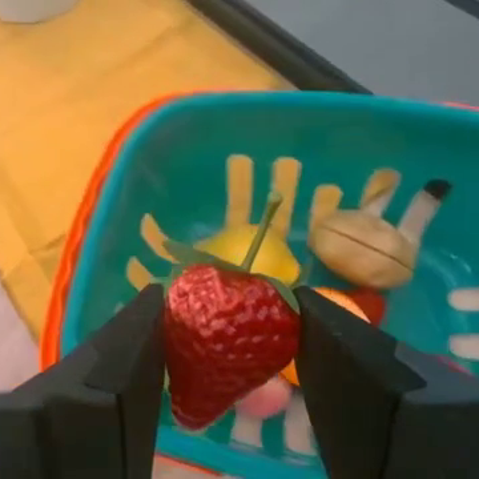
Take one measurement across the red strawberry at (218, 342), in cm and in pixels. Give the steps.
True span ≈ 2.9 cm
Edges: (173, 283), (253, 389)
Span in pixels = √((253 - 173)² + (389 - 283)²) = 133 px
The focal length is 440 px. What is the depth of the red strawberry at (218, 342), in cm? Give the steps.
Distance from the camera = focal length × true span / span in pixels = 440 × 2.9 / 133 = 9.6 cm
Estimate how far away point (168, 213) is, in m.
0.258
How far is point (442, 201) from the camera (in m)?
0.236
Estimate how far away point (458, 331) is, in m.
0.240
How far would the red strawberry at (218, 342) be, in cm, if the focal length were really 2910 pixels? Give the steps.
Distance from the camera = focal length × true span / span in pixels = 2910 × 2.9 / 133 = 63.5 cm
